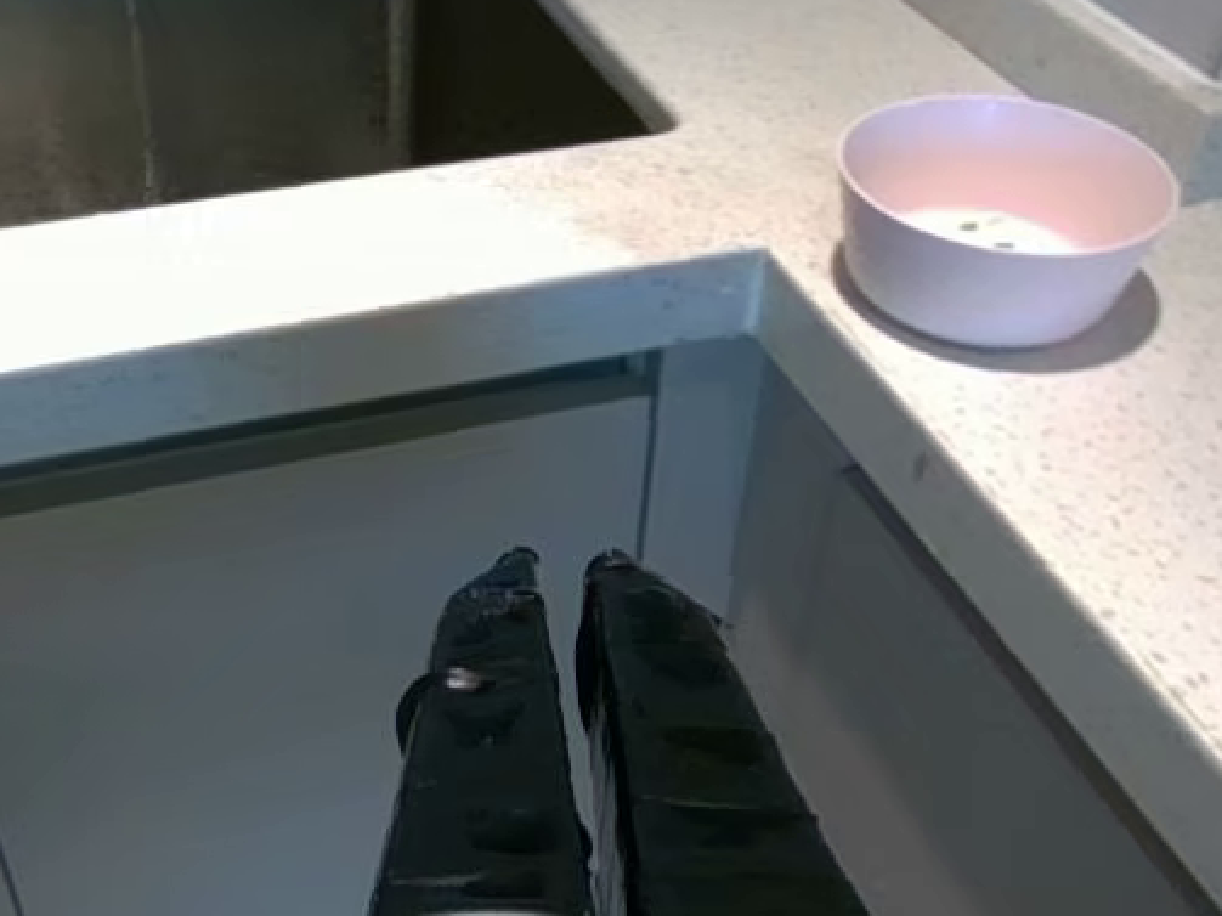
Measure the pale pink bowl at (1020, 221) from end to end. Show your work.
Physical size ≈ 11.6 cm
Edge pixels: (846, 221), (1169, 221)
Size in pixels = 1169 − 846 = 323 px
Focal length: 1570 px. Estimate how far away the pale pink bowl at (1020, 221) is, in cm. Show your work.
Depth = focal length × physical size ÷ size in pixels = 1570 × 11.6 ÷ 323 = 56.4 cm
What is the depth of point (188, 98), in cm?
97.3
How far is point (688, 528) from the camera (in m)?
0.703
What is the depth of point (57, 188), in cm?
98.3
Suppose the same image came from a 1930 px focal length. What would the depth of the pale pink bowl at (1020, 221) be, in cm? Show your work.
Depth = focal length × physical size ÷ size in pixels = 1930 × 11.6 ÷ 323 = 69.3 cm
